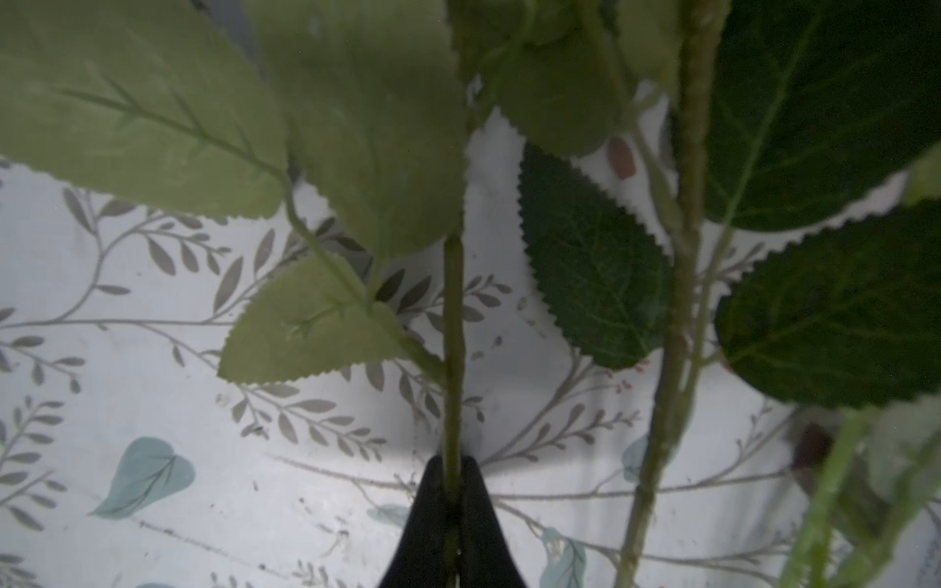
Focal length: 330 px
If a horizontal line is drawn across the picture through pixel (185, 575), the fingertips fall above it.
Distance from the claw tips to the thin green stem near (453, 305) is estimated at 4.8 centimetres.
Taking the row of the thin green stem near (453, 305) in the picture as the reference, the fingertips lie below it.
